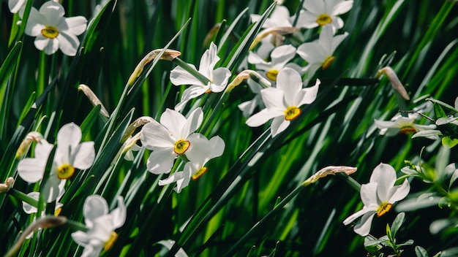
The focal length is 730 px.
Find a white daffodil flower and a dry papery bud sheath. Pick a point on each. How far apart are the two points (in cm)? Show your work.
White daffodil flower: pixel (61, 160), depth: about 54.7 cm
Dry papery bud sheath: pixel (329, 172), depth: about 61.4 cm
Offset in the image plane: about 21.0 cm
Depth offset = 61.4 - 54.7 = 6.7 cm
Total distance = sqrt(offset in the image plane^2 + depth offset^2) = sqrt(21.0^2 + 6.7^2) = 22.0 cm
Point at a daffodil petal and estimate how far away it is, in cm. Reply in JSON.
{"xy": [184, 77], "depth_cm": 64.0}
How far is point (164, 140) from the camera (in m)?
0.605
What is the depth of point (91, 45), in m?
0.724
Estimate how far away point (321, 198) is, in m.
0.805
